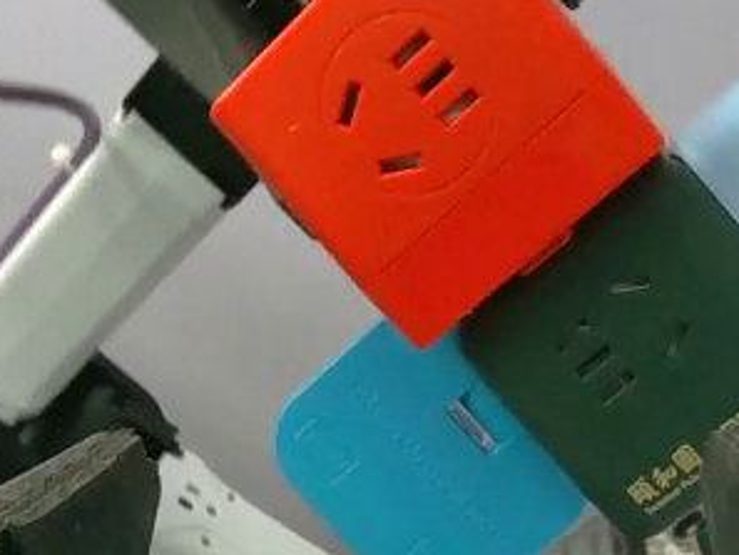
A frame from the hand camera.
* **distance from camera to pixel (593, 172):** 16.4 cm
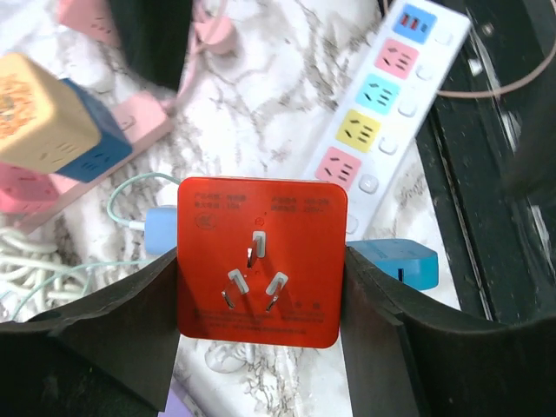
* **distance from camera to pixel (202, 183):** 11.9 cm
